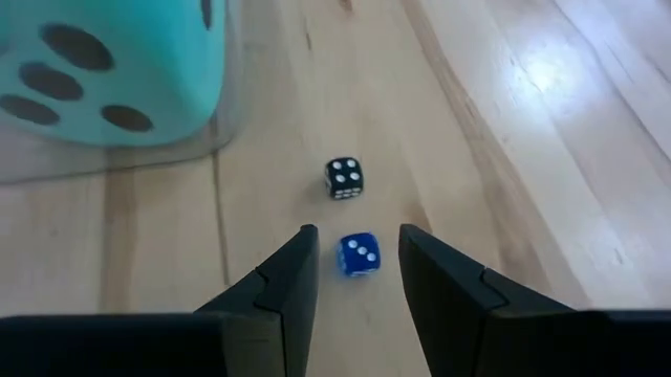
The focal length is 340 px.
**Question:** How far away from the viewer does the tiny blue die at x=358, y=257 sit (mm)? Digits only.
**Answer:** 126

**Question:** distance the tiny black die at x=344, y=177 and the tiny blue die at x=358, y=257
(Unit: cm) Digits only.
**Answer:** 3

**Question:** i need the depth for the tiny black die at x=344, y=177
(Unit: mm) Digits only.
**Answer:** 139

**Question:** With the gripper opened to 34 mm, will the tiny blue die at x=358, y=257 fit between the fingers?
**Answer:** Yes.

